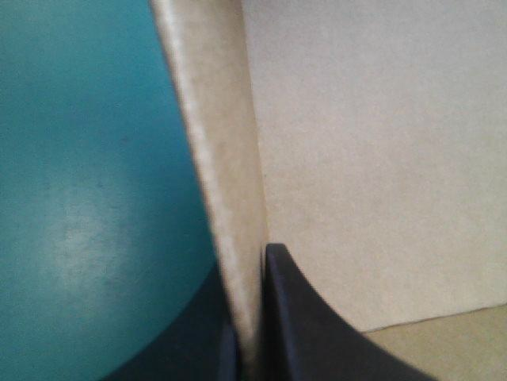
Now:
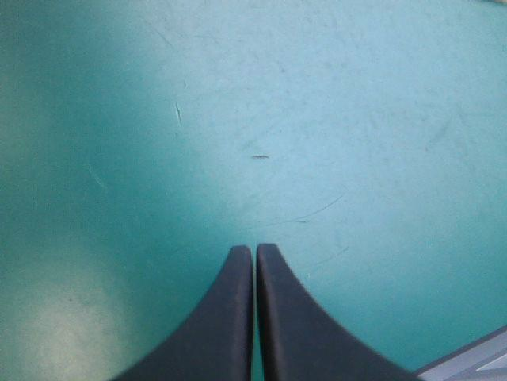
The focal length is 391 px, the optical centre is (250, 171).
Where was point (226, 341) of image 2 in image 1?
on the gripper
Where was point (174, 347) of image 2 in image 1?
on the gripper
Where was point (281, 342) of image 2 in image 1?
on the gripper
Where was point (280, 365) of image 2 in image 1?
on the gripper
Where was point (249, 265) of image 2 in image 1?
on the gripper
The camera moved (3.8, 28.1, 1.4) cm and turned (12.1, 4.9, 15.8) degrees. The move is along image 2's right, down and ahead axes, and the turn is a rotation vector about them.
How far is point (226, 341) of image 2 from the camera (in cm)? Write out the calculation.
In image 1: it moves with the camera, so can't triangulate
Depth ~ 6.9 cm
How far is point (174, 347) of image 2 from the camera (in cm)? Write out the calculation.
In image 1: it moves with the camera, so can't triangulate
Depth ~ 6.8 cm
